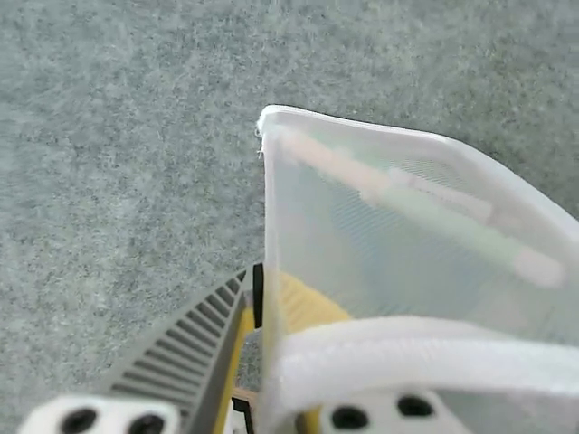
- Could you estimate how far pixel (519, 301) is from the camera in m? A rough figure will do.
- It's 0.26 m away.
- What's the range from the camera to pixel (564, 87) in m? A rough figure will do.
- Its depth is about 0.27 m.
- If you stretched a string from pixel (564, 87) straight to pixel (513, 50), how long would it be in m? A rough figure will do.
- That's roughly 0.05 m.
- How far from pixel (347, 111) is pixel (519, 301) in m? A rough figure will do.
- About 0.16 m.
